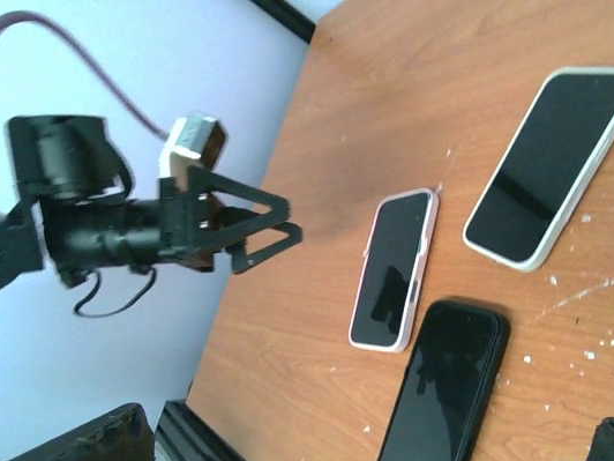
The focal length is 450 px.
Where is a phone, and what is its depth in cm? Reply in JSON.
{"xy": [578, 112], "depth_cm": 31.5}
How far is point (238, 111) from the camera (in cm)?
80.9
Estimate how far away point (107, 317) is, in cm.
70.4
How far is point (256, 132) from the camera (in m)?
0.832
